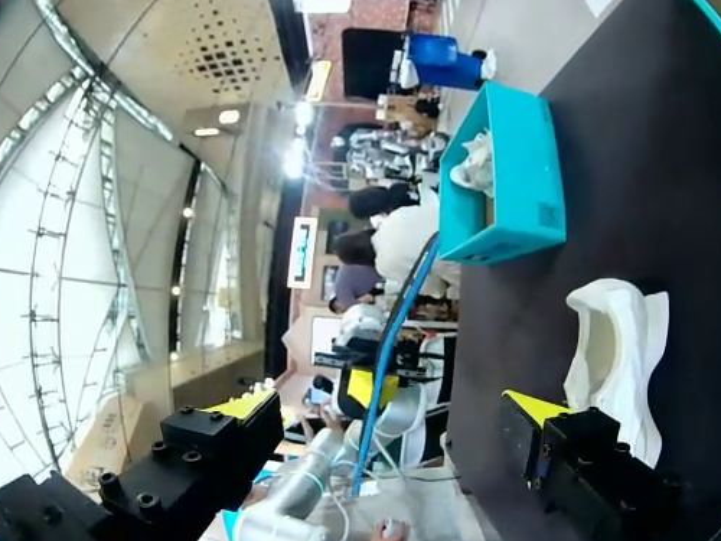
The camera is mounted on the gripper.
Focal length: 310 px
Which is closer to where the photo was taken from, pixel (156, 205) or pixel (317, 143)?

pixel (156, 205)

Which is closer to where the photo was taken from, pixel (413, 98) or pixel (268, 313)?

pixel (413, 98)

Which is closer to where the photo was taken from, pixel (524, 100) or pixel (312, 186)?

pixel (524, 100)

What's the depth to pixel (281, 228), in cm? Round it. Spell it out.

seven hundred forty-three centimetres

